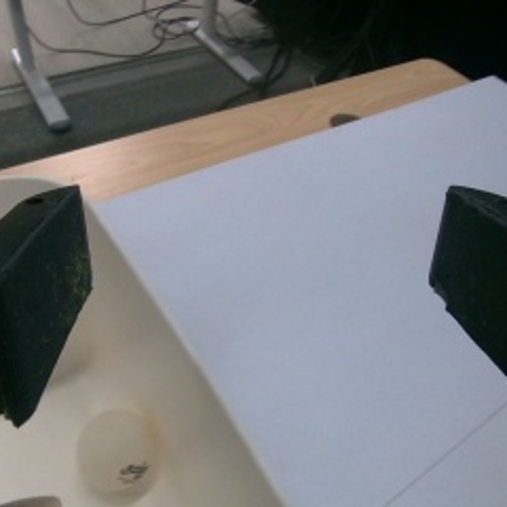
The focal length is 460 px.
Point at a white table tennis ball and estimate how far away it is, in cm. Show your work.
Pixel: (115, 444)
Endpoints: (79, 451), (155, 451)
Size in the image = 155 - 79 = 76 px
Actual size ≈ 4.0 cm
Distance = focal length × actual size / size in the image = 460 × 4.0 / 76 = 24.2 cm
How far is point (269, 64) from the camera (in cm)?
194.3
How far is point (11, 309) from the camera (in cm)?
7.0
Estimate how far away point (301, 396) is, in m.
0.291
